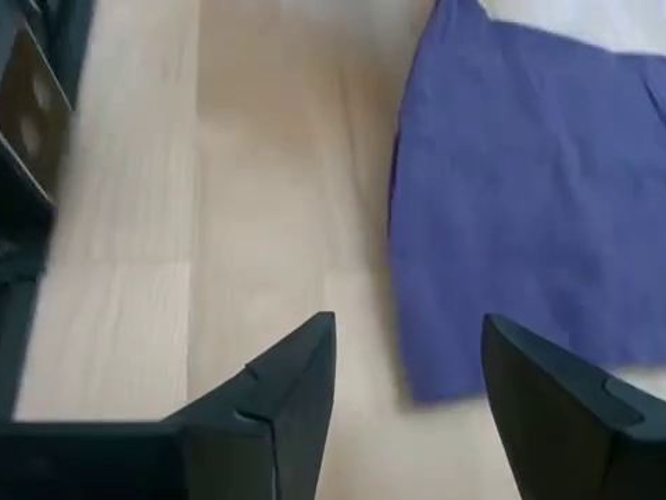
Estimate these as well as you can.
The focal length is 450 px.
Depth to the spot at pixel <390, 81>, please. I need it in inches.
9.3 in
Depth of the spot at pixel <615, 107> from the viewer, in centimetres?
27.3 cm
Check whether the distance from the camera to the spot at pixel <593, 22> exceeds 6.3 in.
Yes
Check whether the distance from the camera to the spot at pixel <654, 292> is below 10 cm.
No
